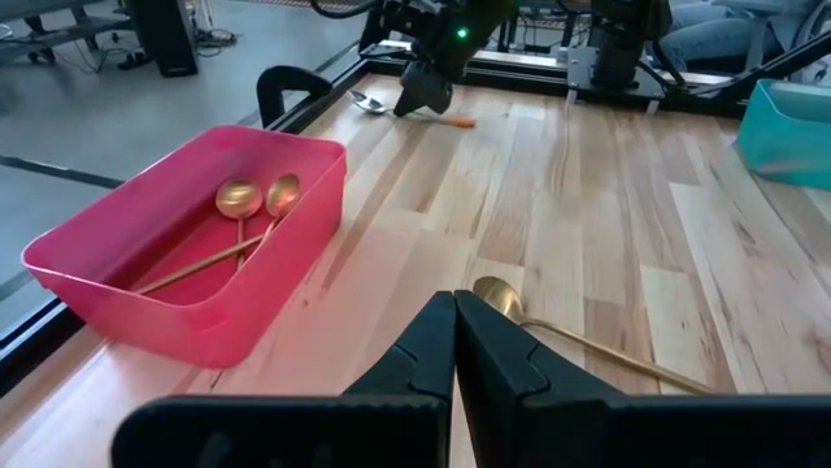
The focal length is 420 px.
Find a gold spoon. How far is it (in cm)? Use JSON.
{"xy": [238, 194], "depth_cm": 35.8}
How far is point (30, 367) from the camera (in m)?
0.247
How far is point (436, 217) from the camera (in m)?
0.375
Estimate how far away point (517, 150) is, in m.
0.474
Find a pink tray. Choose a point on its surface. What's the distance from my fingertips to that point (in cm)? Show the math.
Where the fingertips would meet: at (457, 311), depth ≈ 11.0 cm
Pink tray: at (153, 226), depth ≈ 31.6 cm
Forward = object depth - fingertip depth = 31.6 - 11.0 = 20.6 cm
Right of the fingertips ≈ -21.1 cm
Down from the fingertips ≈ -2.7 cm
Distance = √(forward² + right² + down²) = √(20.6² + (-21.1)² + (-2.7)²) = 29.6 cm
